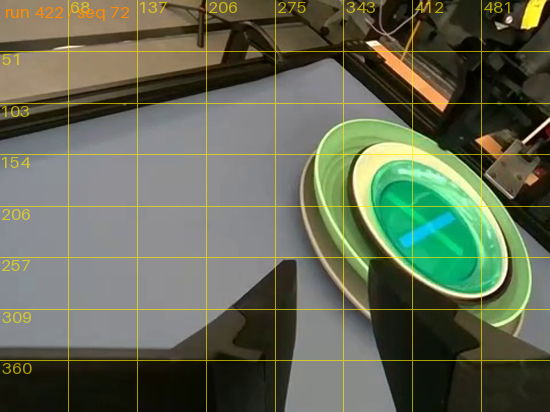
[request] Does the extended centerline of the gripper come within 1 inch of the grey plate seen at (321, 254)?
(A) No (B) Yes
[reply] A
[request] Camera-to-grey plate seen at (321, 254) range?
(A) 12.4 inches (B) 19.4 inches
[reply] A
